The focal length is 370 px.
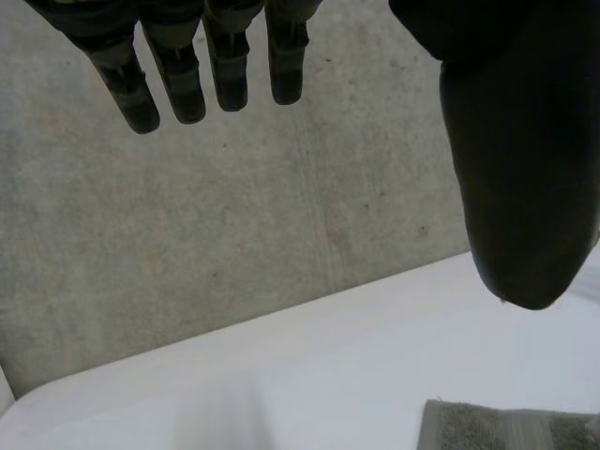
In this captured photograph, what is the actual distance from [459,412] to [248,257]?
42.0cm

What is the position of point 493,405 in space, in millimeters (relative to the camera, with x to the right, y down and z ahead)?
(192, 177, 363)

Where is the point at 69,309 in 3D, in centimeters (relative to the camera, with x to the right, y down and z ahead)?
(-38.6, 13.7, 61.0)

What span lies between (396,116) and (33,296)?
27.80 inches

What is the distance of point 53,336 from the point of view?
61.1cm

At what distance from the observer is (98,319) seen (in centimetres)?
62.4

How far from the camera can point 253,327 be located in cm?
64.8

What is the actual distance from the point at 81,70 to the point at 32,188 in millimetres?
199

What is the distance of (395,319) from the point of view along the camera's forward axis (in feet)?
1.869

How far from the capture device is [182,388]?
0.511 metres

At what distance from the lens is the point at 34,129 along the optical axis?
55.8 cm

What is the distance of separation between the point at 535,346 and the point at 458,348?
0.285ft

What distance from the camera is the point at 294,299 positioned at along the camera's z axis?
0.705m

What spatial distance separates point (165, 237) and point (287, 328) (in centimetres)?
25.9

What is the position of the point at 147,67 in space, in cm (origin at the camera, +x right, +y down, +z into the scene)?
(-24.4, -25.7, 58.3)

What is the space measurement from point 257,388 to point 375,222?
389 millimetres

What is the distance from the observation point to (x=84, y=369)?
24.72 inches

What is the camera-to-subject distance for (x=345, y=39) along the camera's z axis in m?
0.655

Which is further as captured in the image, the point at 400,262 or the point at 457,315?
the point at 400,262
